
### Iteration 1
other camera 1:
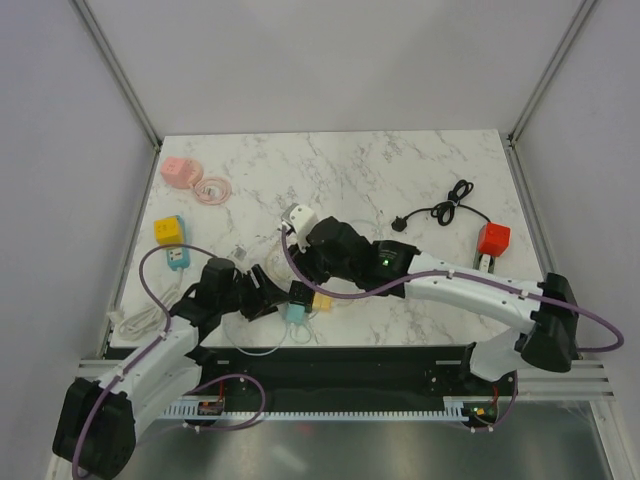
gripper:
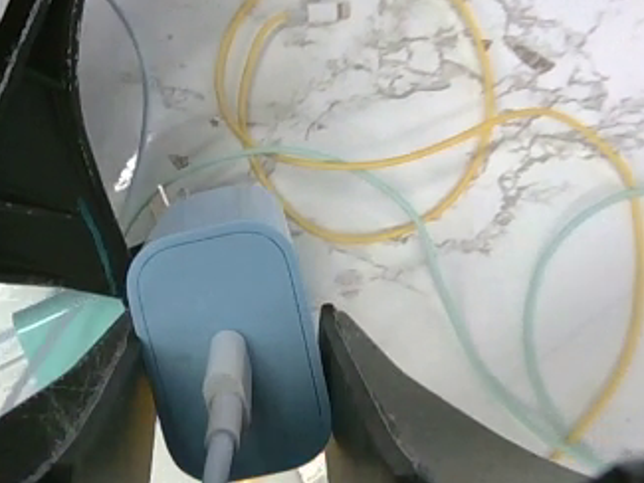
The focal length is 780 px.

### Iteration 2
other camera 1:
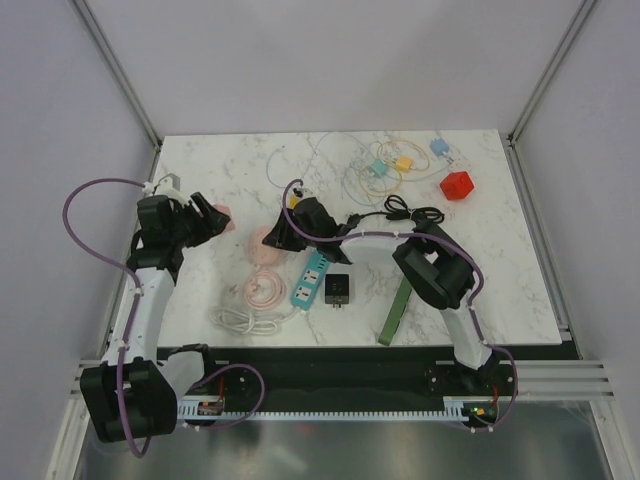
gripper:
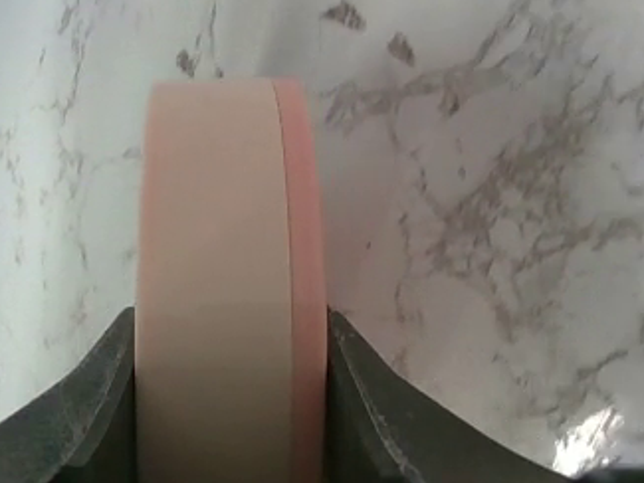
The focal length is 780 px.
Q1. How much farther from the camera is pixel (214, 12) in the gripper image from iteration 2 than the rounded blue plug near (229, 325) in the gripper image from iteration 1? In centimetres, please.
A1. 10.4 centimeters

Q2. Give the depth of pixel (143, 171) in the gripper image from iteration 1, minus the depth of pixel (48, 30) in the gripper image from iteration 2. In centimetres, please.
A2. 5.8 centimeters

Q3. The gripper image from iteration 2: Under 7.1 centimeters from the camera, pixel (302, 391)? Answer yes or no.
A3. no

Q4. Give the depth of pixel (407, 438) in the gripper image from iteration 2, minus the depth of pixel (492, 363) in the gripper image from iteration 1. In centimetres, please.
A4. -26.7 centimeters

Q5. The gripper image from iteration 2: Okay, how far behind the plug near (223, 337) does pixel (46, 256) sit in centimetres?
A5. around 18.7 centimeters

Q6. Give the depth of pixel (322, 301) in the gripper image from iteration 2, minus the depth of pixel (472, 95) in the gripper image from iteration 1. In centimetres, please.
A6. -24.3 centimeters

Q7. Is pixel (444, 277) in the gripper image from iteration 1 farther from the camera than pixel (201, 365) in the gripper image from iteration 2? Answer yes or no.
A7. yes

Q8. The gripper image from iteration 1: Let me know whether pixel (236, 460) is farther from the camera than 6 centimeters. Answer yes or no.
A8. yes

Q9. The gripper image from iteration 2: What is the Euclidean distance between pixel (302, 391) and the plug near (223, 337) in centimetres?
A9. around 1.4 centimeters

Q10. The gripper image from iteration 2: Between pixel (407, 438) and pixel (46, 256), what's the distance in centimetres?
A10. around 24.5 centimeters

